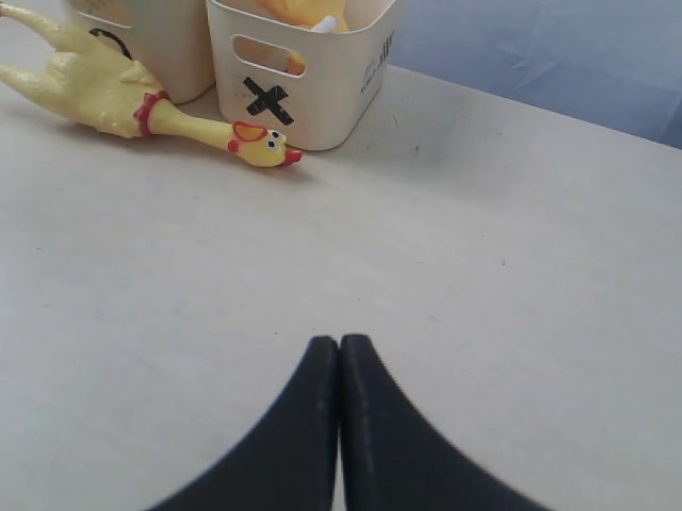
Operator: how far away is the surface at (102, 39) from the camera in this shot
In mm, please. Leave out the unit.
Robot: 567
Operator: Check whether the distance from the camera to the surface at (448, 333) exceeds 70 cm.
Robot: Nope
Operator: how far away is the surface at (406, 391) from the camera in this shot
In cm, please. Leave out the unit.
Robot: 38.9
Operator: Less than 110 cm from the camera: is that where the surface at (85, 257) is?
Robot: Yep
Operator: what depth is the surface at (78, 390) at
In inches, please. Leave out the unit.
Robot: 14.3
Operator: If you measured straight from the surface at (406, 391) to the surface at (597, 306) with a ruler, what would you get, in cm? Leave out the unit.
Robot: 20.3
